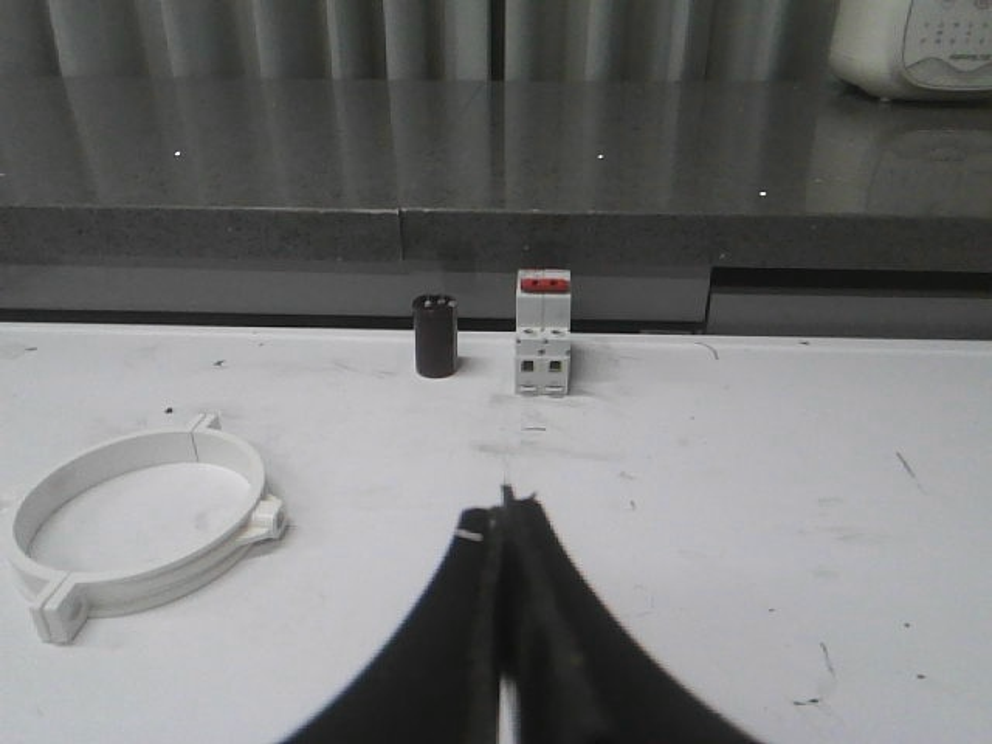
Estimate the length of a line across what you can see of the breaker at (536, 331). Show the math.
Physical span ≈ 3.4 cm
Edges: (517, 331), (570, 332)
Span in the image = √((570 − 517)² + (332 − 331)²) = 53 px
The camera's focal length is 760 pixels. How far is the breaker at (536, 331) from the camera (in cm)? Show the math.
Distance from the camera = focal length × physical span / span in the image = 760 × 3.4 / 53 = 48.8 cm
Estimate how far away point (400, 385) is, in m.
0.52
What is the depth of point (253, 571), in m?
0.37
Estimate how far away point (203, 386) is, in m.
0.52
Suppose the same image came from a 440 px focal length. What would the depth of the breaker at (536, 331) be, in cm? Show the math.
Distance from the camera = focal length × physical span / span in the image = 440 × 3.4 / 53 = 28.2 cm
